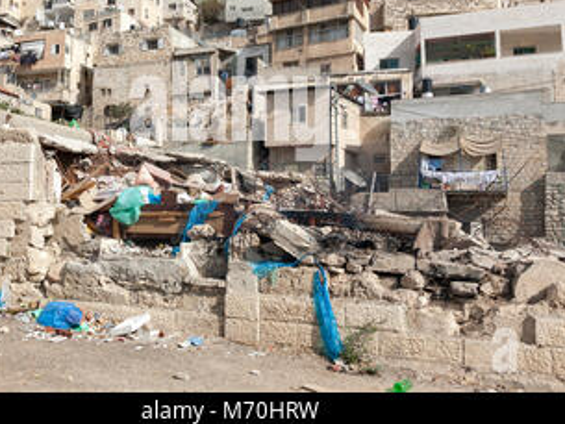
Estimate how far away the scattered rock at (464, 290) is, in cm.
641.0
